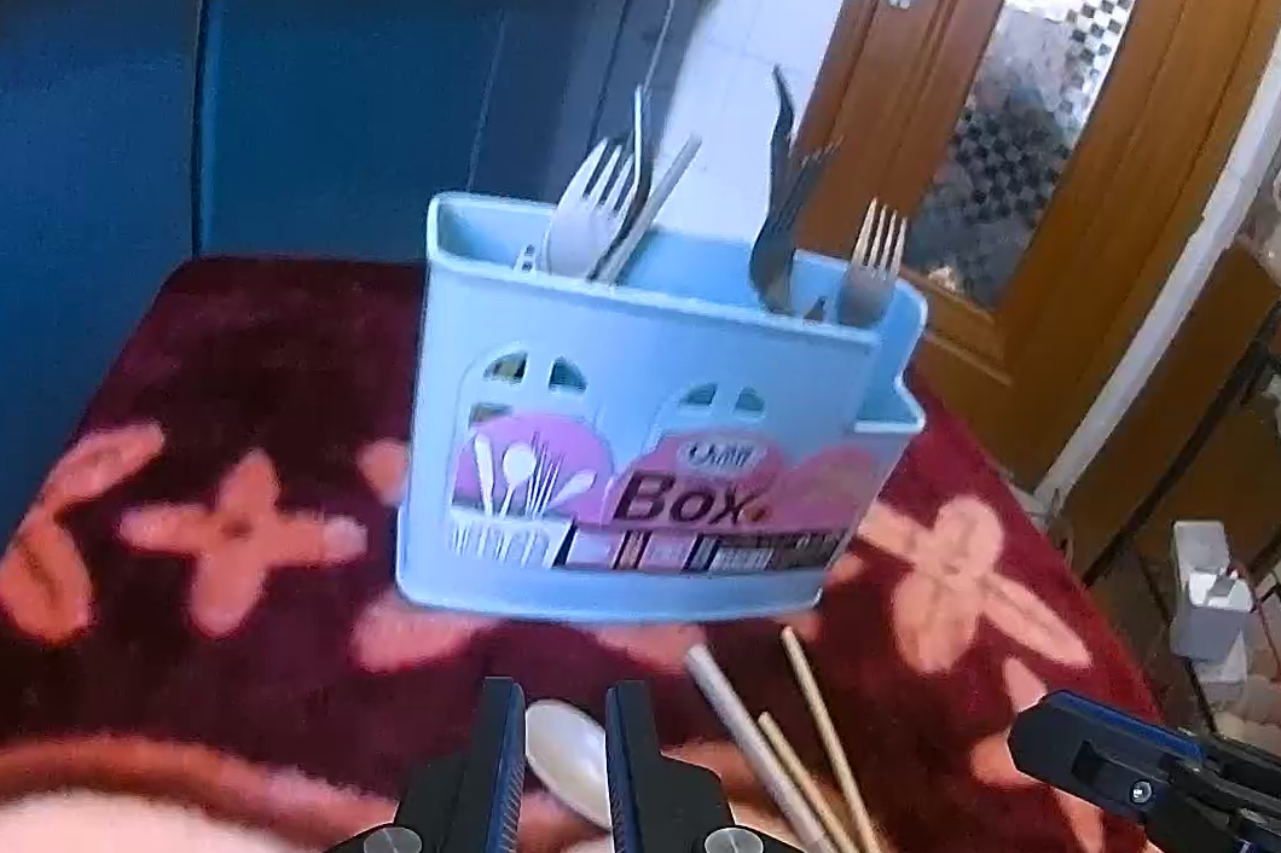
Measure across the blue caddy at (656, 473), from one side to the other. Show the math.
Real size ≈ 15.3 cm
Edges: (642, 622), (681, 233)
Size in the image = √((681 - 642)² + (622 - 233)²) = 391 px
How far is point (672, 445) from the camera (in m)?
0.235
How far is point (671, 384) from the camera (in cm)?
22.7
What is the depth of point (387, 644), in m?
0.262
